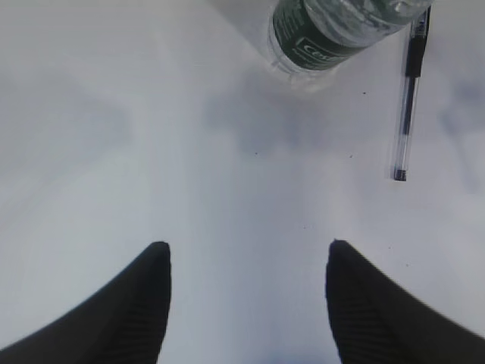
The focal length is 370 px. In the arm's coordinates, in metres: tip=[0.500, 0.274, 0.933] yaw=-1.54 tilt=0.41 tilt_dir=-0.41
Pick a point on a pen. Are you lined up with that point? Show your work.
Pen: pixel (420, 26)
Going straight down, the gripper lands at: (207, 211)
Error right in the image ≈ 0.168 m
Error up in the image ≈ 0.146 m
Image right, in the arm's axes = (cos(yaw), sin(yaw)) = (cos(-1.54), sin(-1.54)) = (0.031, -1.000)
Image up, in the arm's axes = (-sin(yaw), cos(yaw)) = (1.000, 0.031)
Move = error right · image right + error up · image up = 0.168 · (0.031, -1.000) + 0.146 · (1.000, 0.031) = (0.151, -0.163) m
Target = tip + move = (0.500, 0.274) + (0.151, -0.163) = (0.651, 0.111) m
Length of the move = √(0.151² + (-0.163)²) = 0.222 m
Lined up (within 0.02 m)? 0.222 ≥ 0.02, so no
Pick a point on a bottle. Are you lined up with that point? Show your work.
Bottle: pixel (315, 34)
Going straight down, the gripper lands at: (207, 211)
Error right in the image ≈ 0.051 m
Error up in the image ≈ 0.106 m
Image right, in the arm's axes = (cos(yaw), sin(yaw)) = (cos(-1.54), sin(-1.54)) = (0.031, -1.000)
Image up, in the arm's axes = (-sin(yaw), cos(yaw)) = (1.000, 0.031)
Move = error right · image right + error up · image up = 0.051 · (0.031, -1.000) + 0.106 · (1.000, 0.031) = (0.108, -0.048) m
Target = tip + move = (0.500, 0.274) + (0.108, -0.048) = (0.608, 0.226) m
Length of the move = √(0.108² + (-0.048)²) = 0.118 m
Lined up (within 0.02 m)? 0.118 ≥ 0.02, so no
